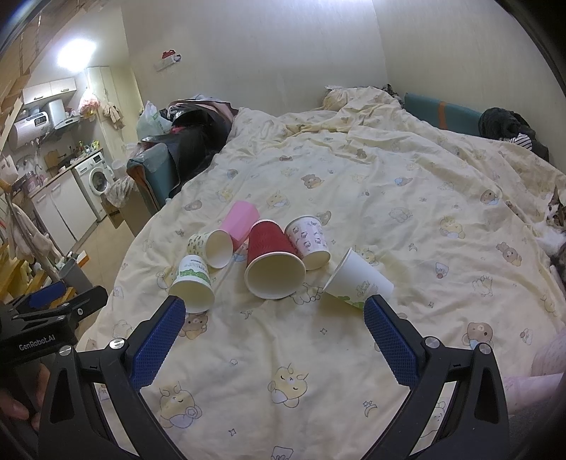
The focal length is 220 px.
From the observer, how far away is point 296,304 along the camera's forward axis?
31.2 centimetres

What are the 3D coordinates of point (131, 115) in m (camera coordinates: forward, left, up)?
(2.465, 2.223, 1.865)

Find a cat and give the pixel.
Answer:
(554, 226)

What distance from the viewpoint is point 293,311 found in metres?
0.304

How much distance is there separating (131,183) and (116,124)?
2.512 meters

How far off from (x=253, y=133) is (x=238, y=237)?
824 mm

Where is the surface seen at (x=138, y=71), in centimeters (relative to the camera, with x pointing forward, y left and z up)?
(115.7, 114.1, 137.2)

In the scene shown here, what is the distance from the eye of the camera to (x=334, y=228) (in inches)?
16.49

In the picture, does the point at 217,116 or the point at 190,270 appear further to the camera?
the point at 217,116

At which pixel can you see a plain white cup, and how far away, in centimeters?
(357, 279), 25.3 centimeters

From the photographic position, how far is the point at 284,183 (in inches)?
23.69

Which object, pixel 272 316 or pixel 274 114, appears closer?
pixel 272 316

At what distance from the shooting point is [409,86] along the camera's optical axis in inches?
42.98

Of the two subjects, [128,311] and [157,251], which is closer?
[128,311]

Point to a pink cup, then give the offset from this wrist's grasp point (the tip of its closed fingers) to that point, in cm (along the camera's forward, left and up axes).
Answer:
[241, 221], offset (30.6, 6.7, 6.4)

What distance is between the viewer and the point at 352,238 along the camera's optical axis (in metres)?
0.392

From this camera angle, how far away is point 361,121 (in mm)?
1035

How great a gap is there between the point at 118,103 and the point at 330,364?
3.725 metres

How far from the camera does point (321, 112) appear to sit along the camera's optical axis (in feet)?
3.885

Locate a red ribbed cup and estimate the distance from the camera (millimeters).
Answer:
(272, 261), 291 millimeters

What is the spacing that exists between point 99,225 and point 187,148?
2.204 meters
